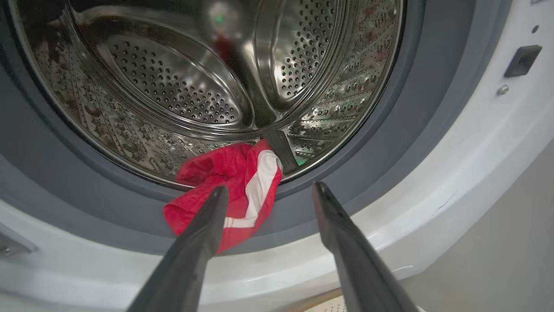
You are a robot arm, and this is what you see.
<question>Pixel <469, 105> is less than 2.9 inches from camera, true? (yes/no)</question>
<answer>No.</answer>
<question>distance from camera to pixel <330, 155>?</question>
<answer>Approximately 9.6 inches.</answer>
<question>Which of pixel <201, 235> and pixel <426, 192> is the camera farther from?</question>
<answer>Pixel <426, 192>.</answer>
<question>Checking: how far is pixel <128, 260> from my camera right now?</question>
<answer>Approximately 6.8 inches.</answer>
